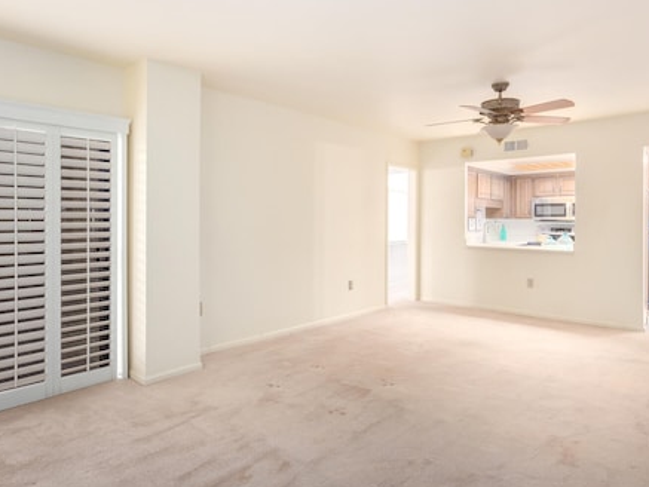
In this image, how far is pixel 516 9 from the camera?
8.91ft

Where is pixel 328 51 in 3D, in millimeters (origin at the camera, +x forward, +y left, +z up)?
(3304, -26, 1370)

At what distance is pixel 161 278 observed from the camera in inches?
141

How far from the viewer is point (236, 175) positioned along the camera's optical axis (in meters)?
4.48

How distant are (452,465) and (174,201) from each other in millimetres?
2584

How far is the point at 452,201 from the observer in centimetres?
691

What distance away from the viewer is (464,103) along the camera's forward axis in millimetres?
4848

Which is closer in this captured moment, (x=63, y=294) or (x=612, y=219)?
(x=63, y=294)

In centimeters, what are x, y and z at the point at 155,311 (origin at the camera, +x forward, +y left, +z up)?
(356, 131, -52)

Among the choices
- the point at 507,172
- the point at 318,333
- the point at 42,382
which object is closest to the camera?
the point at 42,382

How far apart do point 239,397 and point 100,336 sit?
1185mm

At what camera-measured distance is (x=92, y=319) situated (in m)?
3.45

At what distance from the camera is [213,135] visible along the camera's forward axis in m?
4.25

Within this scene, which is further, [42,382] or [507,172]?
[507,172]

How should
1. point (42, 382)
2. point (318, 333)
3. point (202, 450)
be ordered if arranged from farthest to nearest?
point (318, 333)
point (42, 382)
point (202, 450)

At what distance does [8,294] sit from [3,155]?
0.92 meters

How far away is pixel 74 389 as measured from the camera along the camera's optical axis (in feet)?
11.0

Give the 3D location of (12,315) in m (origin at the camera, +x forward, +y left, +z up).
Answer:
(2.98, 2.07, -0.48)

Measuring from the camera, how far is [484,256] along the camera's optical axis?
22.0ft

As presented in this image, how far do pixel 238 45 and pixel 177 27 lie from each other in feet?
1.51

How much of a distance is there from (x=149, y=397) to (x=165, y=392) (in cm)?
12

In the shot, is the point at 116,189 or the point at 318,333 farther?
the point at 318,333

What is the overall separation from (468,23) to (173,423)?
9.97 ft
